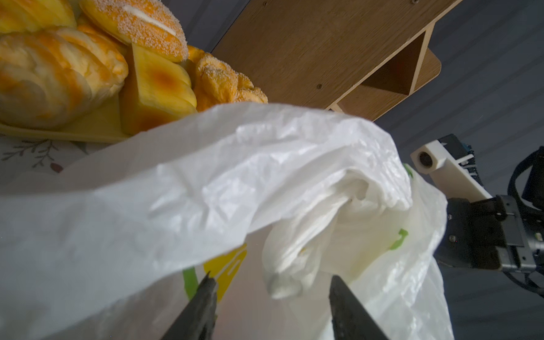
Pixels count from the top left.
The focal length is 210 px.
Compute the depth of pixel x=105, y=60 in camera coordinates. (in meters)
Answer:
0.202 m
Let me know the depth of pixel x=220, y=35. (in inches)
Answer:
17.1 in
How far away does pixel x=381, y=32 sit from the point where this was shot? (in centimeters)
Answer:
29.4 cm
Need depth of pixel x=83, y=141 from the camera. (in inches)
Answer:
7.5 in
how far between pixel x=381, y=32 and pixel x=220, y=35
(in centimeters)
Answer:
31.0 cm
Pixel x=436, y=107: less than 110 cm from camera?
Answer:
Yes
